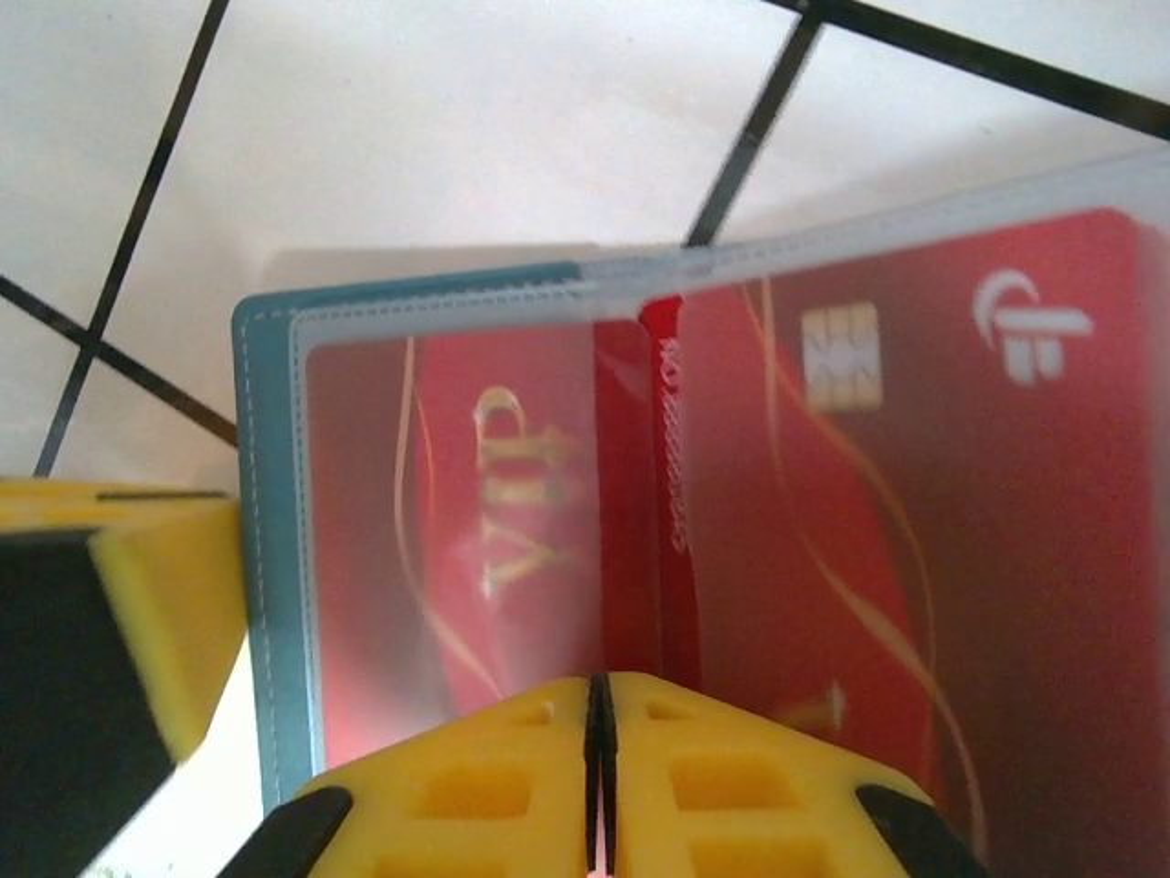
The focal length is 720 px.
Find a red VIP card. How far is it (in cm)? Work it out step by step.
Location: (920, 452)
Endpoints: (913, 249), (929, 787)
Size in pixels = √((929 - 913)² + (787 - 249)²) = 538 px
Real size ≈ 6.5 cm
Depth = focal length × real size / size in pixels = 720 × 6.5 / 538 = 8.7 cm
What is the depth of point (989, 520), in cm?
8.3
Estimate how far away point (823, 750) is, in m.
0.069
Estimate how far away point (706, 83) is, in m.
0.104
